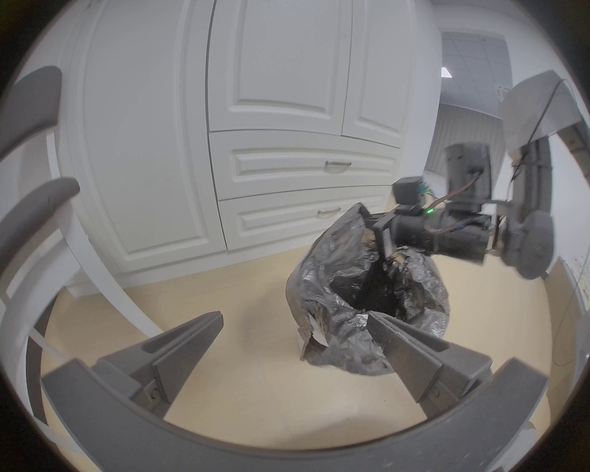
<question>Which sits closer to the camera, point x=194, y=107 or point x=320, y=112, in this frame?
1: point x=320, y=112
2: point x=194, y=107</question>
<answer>2</answer>
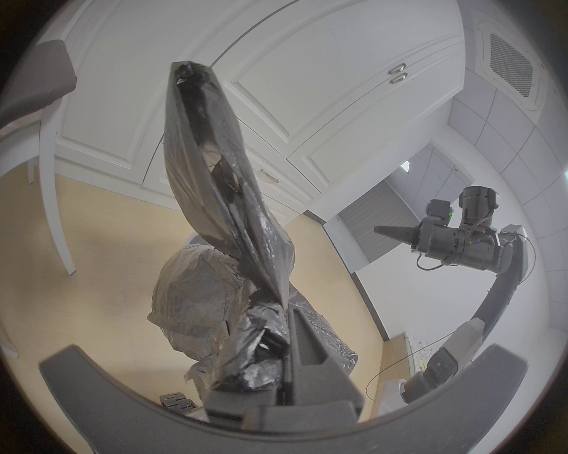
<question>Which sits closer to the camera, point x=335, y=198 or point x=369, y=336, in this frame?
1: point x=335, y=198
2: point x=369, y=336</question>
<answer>2</answer>
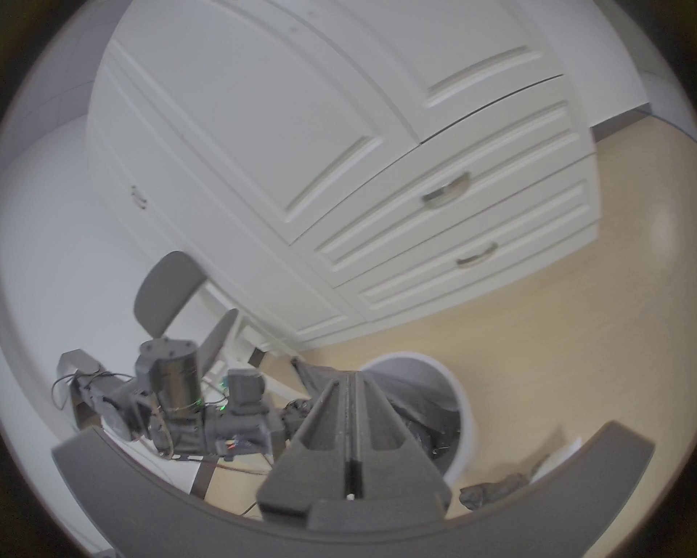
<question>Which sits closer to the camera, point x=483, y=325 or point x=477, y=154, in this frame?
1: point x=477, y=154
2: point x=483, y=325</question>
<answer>1</answer>
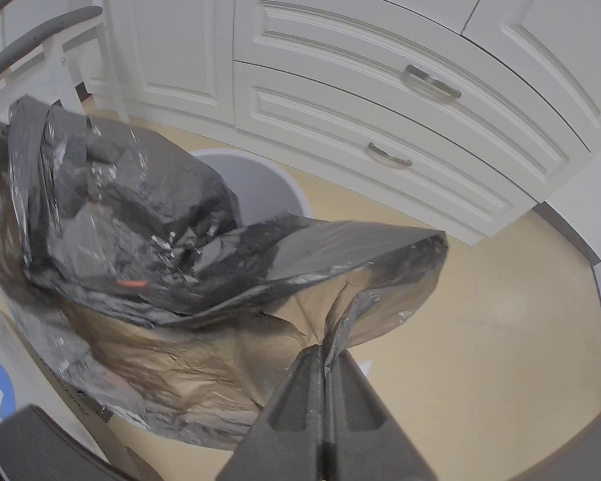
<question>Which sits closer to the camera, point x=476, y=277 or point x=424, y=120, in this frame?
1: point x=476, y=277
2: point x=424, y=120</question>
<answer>2</answer>
